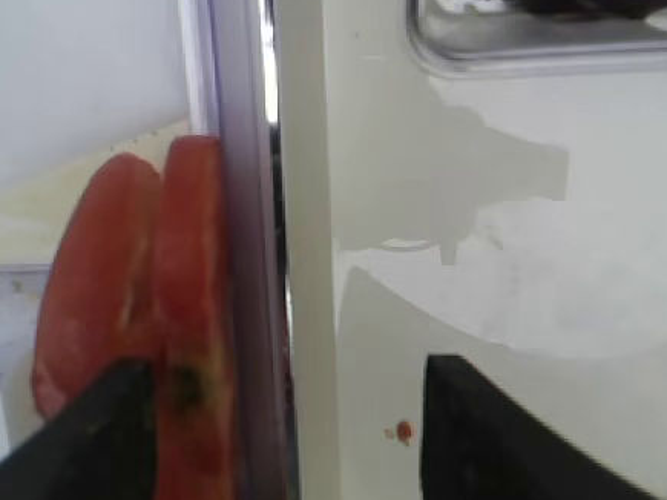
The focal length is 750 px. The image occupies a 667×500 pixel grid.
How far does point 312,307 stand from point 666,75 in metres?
0.095

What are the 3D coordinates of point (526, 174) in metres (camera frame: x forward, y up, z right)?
(0.175, 0.017, 0.044)

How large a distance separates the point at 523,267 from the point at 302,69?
2.75 inches

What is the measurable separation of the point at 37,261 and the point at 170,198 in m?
0.078

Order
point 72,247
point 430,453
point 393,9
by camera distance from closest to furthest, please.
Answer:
point 430,453 < point 72,247 < point 393,9

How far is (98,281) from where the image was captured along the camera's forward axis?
134 mm

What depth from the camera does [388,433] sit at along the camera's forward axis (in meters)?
0.198

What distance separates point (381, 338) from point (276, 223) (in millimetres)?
41

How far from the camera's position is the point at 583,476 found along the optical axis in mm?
83

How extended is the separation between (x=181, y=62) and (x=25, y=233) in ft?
0.198

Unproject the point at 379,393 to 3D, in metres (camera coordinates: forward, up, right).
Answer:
(0.195, -0.037, 0.012)

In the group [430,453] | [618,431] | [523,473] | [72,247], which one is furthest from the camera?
[618,431]

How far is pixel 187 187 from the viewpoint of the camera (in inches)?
5.05

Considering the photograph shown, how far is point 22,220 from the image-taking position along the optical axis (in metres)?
0.186

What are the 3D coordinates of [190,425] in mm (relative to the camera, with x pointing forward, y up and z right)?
(134, -31, -26)

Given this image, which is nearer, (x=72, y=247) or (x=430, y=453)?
(x=430, y=453)

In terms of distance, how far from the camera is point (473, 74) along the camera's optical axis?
0.553 feet

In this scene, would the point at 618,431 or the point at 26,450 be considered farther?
the point at 618,431

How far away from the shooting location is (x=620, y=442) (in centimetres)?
19.5

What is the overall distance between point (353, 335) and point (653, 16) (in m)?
0.098

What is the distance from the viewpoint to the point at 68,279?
0.133 metres

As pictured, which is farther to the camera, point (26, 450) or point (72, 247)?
point (72, 247)

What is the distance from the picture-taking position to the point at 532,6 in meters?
0.152
